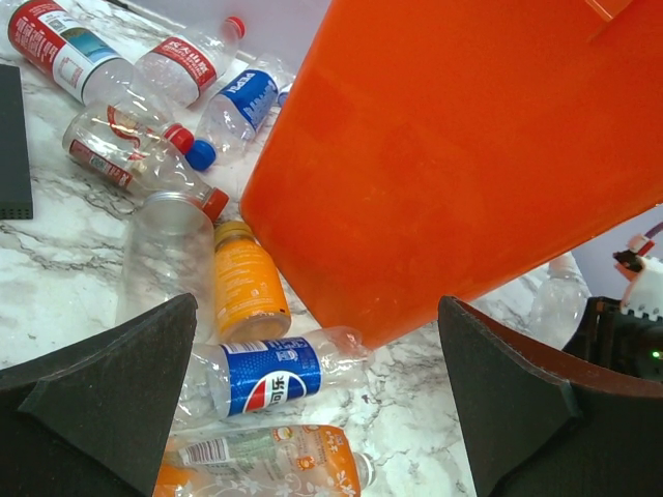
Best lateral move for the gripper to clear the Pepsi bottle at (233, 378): right.
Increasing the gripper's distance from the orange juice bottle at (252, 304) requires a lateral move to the right.
